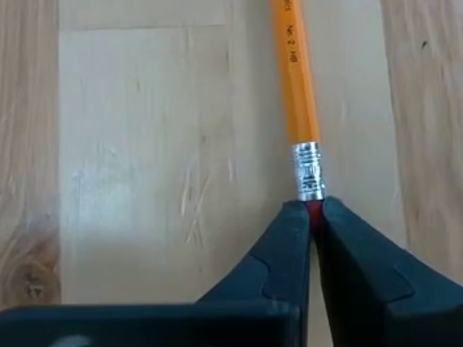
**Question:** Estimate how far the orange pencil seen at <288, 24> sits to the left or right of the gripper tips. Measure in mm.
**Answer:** 6 millimetres to the left

